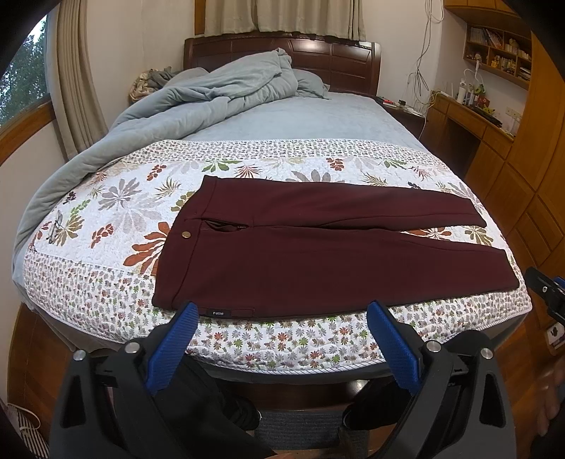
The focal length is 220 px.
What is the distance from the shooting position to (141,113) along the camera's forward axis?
0.848 m

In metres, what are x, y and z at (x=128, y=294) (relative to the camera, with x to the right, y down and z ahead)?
(-0.288, 0.099, 0.323)

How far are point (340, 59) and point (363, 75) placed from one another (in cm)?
25.3

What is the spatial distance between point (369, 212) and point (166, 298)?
453 mm

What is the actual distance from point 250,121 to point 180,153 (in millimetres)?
423

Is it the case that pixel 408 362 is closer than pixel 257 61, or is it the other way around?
pixel 408 362

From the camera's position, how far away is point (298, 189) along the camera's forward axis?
1.720 feet

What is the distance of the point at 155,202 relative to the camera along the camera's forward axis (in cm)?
51.1

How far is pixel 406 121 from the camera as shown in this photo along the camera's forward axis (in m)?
1.564

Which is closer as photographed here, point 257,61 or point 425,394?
point 425,394

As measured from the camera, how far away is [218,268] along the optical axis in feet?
1.218

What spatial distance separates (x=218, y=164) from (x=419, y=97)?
2.274 meters

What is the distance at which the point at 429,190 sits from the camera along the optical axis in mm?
546

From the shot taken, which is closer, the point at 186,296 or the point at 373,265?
the point at 186,296

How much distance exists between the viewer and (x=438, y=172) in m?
0.658

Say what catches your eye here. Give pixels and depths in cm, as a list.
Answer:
- rumpled grey-blue duvet (219, 92): 93.6 cm
- floral quilt (105, 219): 44.1 cm
- wooden headboard (317, 59): 138.8 cm

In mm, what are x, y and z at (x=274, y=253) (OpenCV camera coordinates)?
(-16, 23, 401)

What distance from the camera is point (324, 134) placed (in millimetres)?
850
